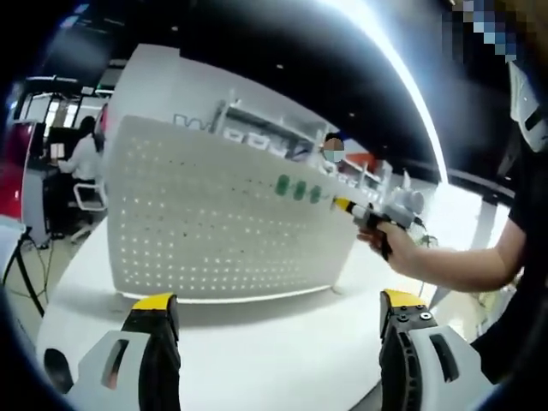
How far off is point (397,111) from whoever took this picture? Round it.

230 cm

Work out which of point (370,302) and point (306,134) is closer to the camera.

Point (370,302)

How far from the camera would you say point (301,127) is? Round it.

321 cm

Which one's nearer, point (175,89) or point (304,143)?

Point (175,89)

